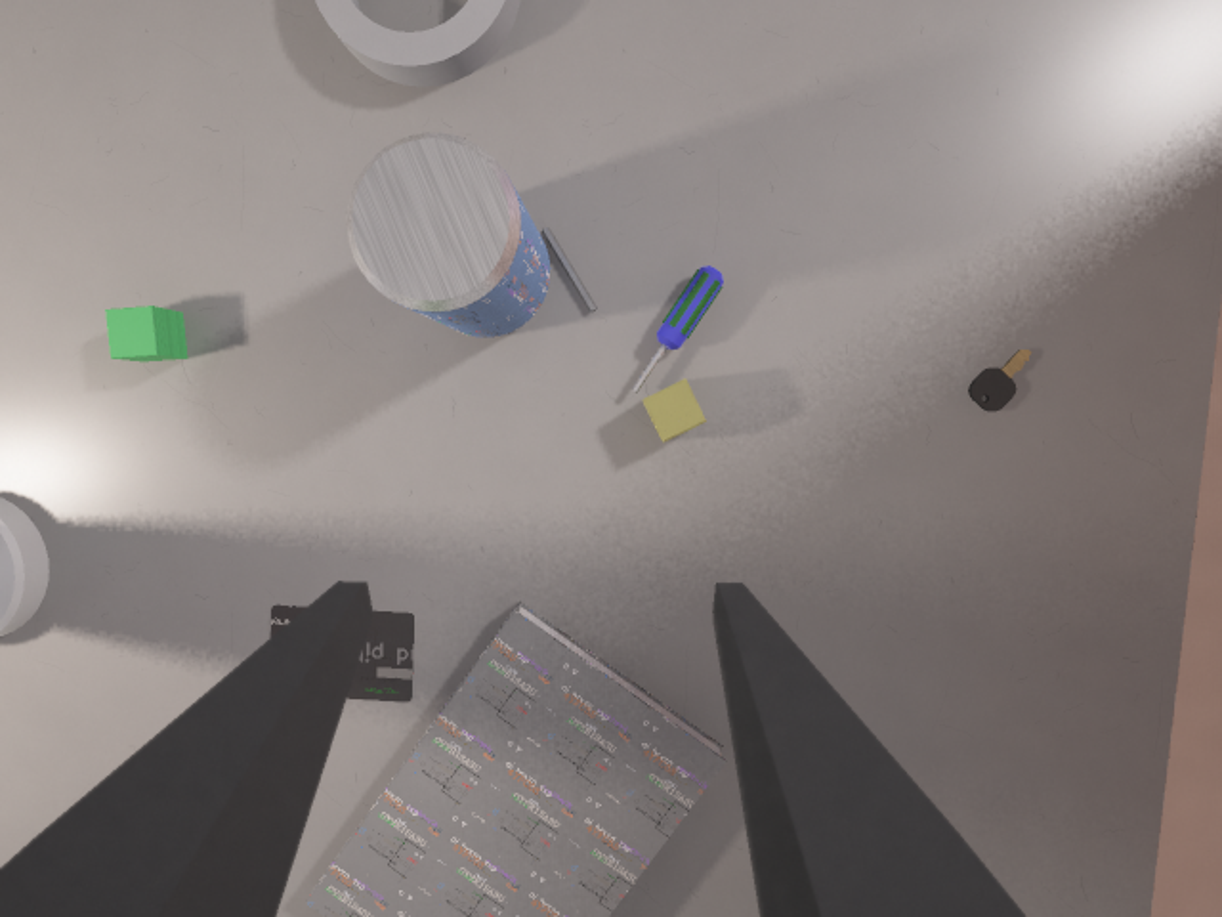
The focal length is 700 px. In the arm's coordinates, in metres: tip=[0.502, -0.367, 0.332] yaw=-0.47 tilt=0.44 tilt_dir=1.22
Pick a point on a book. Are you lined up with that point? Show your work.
Book: pixel (526, 791)
Where the gripper would land: (605, 473)
Error right in the picture ≈ -0.043 m
Error up in the picture ≈ -0.181 m
Picture right, in the arm's axes = (cos(yaw), sin(yaw)) = (cos(-0.47), sin(-0.47)) = (0.892, -0.453)
Picture up, in the arm's axes = (-sin(yaw), cos(yaw)) = (0.453, 0.892)
Move = error right * picture right + error up * picture up = -0.043 * (0.892, -0.453) + (-0.181) * (0.453, 0.892) = (-0.120, -0.142) m
Target = tip + move = (0.502, -0.367) + (-0.120, -0.142) = (0.382, -0.509) m
Length of the move = sqrt((-0.120)^2 + (-0.142)^2) = 0.186 m
Lined up (within 0.02 m)? 0.186 >= 0.02, so no
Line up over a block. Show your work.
Block: pixel (674, 409)
Where the gripper would land: (605, 473)
Error right in the picture ≈ 0.039 m
Error up in the picture ≈ 0.036 m
Picture right, in the arm's axes = (cos(yaw), sin(yaw)) = (cos(-0.47), sin(-0.47)) = (0.892, -0.453)
Picture up, in the arm's axes = (-sin(yaw), cos(yaw)) = (0.453, 0.892)
Move = error right * picture right + error up * picture up = 0.039 * (0.892, -0.453) + 0.036 * (0.453, 0.892) = (0.051, 0.014) m
Target = tip + move = (0.502, -0.367) + (0.051, 0.014) = (0.553, -0.353) m
Length of the move = sqrt(0.051^2 + 0.014^2) = 0.053 m
Lined up already (within 0.02 m)? 0.053 >= 0.02, so no
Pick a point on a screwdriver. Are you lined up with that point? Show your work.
Screwdriver: pixel (684, 314)
Where the gripper would land: (605, 473)
Error right in the picture ≈ 0.044 m
Error up in the picture ≈ 0.088 m
Picture right, in the arm's axes = (cos(yaw), sin(yaw)) = (cos(-0.47), sin(-0.47)) = (0.892, -0.453)
Picture up, in the arm's axes = (-sin(yaw), cos(yaw)) = (0.453, 0.892)
Move = error right * picture right + error up * picture up = 0.044 * (0.892, -0.453) + 0.088 * (0.453, 0.892) = (0.079, 0.059) m
Target = tip + move = (0.502, -0.367) + (0.079, 0.059) = (0.581, -0.308) m
Length of the move = sqrt(0.079^2 + 0.059^2) = 0.099 m
Lined up (within 0.02 m)? 0.099 >= 0.02, so no
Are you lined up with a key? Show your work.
Key: pixel (997, 383)
Where the gripper would land: (605, 473)
Error right in the picture ≈ 0.218 m
Error up in the picture ≈ 0.054 m
Picture right, in the arm's axes = (cos(yaw), sin(yaw)) = (cos(-0.47), sin(-0.47)) = (0.892, -0.453)
Picture up, in the arm's axes = (-sin(yaw), cos(yaw)) = (0.453, 0.892)
Move = error right * picture right + error up * picture up = 0.218 * (0.892, -0.453) + 0.054 * (0.453, 0.892) = (0.219, -0.051) m
Target = tip + move = (0.502, -0.367) + (0.219, -0.051) = (0.721, -0.418) m
Length of the move = sqrt(0.219^2 + (-0.051)^2) = 0.225 m
Lined up (within 0.02 m)? 0.225 >= 0.02, so no
